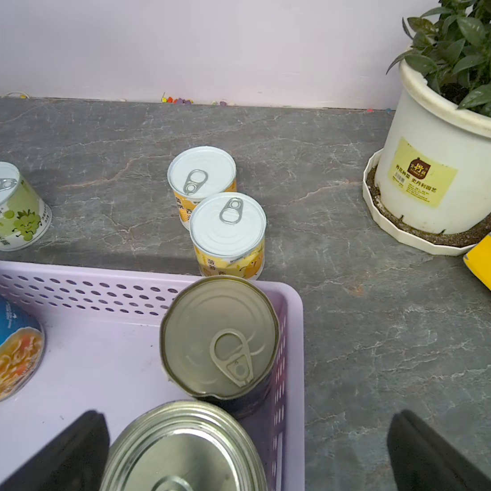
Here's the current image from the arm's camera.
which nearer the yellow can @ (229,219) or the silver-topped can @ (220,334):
the silver-topped can
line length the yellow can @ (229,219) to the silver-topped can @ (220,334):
13.5 cm
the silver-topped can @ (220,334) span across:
7.4 cm
